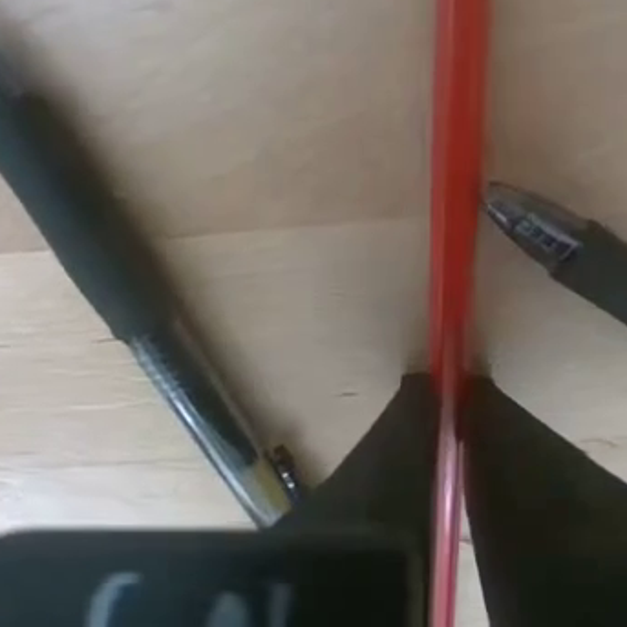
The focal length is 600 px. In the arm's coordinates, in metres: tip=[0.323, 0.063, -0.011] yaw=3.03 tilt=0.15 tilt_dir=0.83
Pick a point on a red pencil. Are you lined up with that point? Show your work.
Red pencil: at (456, 189)
Where the gripper would land: (457, 395)
Gap right in the image ≈ -0.001 m
Gap up in the image ≈ 0.039 m
Image right, in the arm's axes = (cos(yaw), sin(yaw)) = (cos(3.03), sin(3.03)) = (-0.994, 0.111)
Image up, in the arm's axes = (-sin(yaw), cos(yaw)) = (-0.111, -0.994)
Move = gap right × image right + gap up × image up = -0.001 × (-0.994, 0.111) + 0.039 × (-0.111, -0.994) = (-0.003, -0.039) m
Target = tip + move = (0.323, 0.063) + (-0.003, -0.039) = (0.320, 0.024) m
Distance to move = √((-0.003)² + (-0.039)²) = 0.039 m
Lined up (within 0.02 m)? 0.039 ≥ 0.02, so no
